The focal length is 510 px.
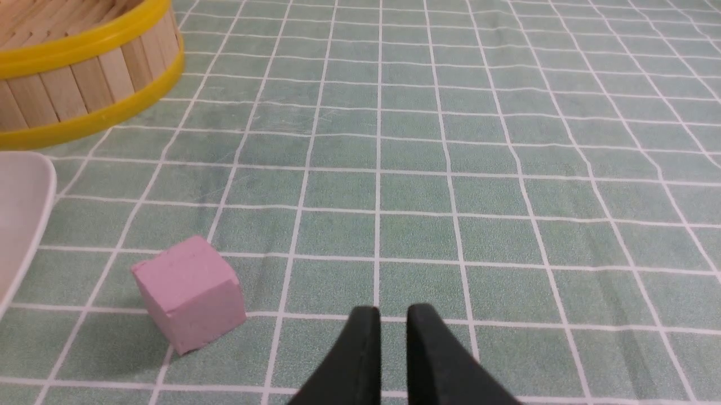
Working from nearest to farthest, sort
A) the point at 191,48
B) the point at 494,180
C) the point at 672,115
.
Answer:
1. the point at 494,180
2. the point at 672,115
3. the point at 191,48

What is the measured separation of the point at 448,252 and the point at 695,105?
0.928 ft

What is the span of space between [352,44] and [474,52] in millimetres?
116

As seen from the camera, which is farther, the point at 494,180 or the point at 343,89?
the point at 343,89

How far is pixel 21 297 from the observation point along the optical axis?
26.1 centimetres

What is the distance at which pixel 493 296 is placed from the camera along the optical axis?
0.888ft

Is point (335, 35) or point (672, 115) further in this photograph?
point (335, 35)

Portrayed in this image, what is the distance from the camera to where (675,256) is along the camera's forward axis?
29.8cm

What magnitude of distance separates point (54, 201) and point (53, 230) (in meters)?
0.03

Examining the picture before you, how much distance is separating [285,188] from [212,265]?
0.11 m

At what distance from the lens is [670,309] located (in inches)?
10.60

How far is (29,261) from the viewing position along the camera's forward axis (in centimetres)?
25.2

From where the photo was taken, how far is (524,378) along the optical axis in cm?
23.7

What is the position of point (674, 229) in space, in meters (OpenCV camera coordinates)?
(0.186, 0.011, 0.315)

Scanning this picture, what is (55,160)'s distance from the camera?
0.34 metres

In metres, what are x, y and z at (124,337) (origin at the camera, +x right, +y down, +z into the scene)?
(-0.118, 0.060, 0.246)

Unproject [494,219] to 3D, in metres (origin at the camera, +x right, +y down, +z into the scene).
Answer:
(0.076, 0.004, 0.315)

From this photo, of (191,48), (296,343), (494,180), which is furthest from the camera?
(191,48)

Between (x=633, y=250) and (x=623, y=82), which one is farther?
(x=623, y=82)

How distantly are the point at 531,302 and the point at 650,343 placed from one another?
0.06 m

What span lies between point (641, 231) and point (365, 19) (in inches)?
13.86

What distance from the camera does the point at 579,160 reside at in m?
0.36

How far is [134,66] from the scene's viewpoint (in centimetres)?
37.0
